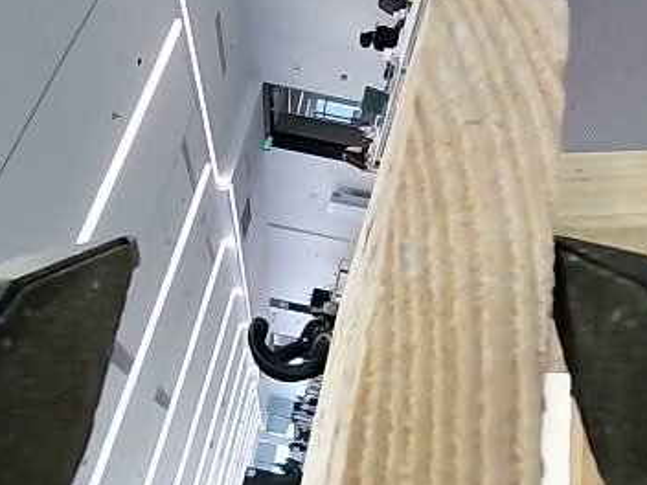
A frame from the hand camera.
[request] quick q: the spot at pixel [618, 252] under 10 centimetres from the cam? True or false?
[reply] true
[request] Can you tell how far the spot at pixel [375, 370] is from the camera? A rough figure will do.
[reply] around 8 centimetres
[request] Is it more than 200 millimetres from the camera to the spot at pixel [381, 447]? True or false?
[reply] false
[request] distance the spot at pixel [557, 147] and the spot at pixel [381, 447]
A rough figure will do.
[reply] around 6 centimetres
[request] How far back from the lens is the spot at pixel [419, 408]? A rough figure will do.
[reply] around 8 centimetres
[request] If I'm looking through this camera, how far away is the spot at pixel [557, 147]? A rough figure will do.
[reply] around 9 centimetres
